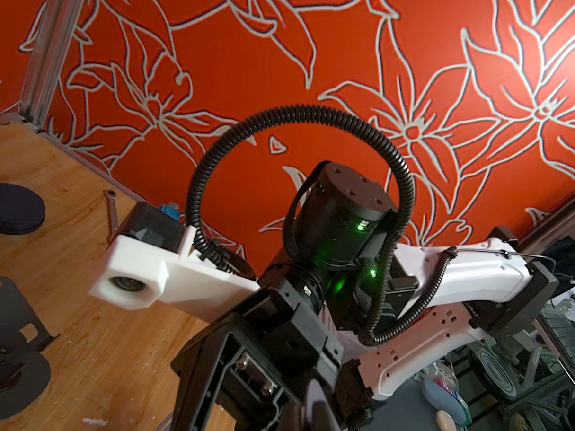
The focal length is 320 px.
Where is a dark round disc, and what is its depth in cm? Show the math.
Position in the image: (6, 207)
Endpoints: (2, 233), (15, 184)
Apparent size = √((15 - 2)² + (233 - 184)²) = 51 px
Real size ≈ 7.8 cm
Distance from the camera = focal length × real size / apparent size = 320 × 7.8 / 51 = 48.9 cm
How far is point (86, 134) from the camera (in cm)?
70.0
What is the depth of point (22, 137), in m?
0.588
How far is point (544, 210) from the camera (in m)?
0.712
